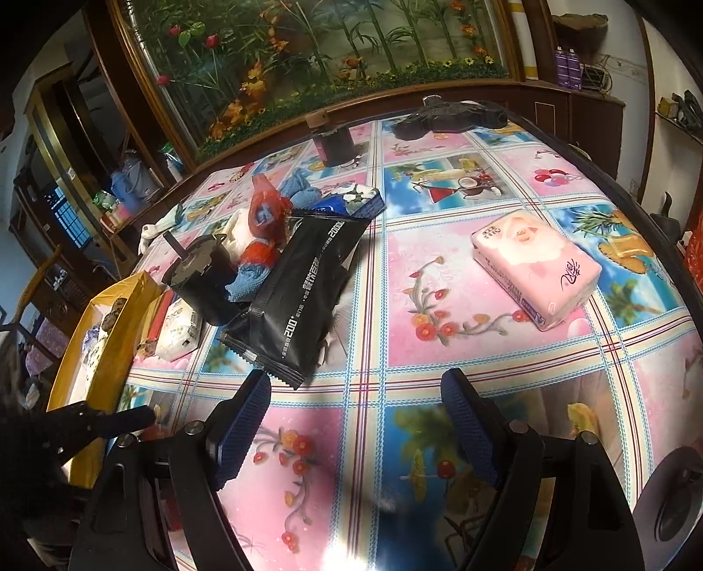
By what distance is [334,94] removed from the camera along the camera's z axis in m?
1.000

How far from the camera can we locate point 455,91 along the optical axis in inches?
34.27

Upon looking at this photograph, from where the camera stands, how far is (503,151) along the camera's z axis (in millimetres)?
271

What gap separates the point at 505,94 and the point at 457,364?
1352 millimetres

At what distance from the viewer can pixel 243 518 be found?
4.19 inches

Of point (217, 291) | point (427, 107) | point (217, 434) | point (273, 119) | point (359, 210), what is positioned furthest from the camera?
point (273, 119)

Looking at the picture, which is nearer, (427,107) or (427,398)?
(427,398)

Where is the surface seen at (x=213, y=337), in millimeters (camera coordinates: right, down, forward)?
(-124, 32, 210)

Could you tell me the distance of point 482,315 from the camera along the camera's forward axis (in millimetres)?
149

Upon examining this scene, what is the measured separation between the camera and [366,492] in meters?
0.106

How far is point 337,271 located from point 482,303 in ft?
0.323

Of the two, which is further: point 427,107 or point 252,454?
point 427,107

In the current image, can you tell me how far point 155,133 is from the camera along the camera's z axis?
1.089 meters

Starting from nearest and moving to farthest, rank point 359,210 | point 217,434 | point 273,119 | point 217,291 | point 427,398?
point 217,434
point 427,398
point 217,291
point 359,210
point 273,119

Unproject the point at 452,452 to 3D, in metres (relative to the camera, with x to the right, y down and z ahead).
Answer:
(0.045, 0.071, 0.107)

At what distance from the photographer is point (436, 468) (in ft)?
0.344

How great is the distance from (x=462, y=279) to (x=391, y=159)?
24.4cm

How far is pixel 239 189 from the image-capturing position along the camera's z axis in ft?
1.550

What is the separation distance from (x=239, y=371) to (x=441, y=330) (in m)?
0.141

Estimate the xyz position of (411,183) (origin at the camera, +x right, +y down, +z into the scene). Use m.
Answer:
(0.059, -0.128, 0.271)

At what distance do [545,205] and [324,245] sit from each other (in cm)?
19.7

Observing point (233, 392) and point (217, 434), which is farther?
point (233, 392)

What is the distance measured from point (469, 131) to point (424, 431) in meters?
0.429
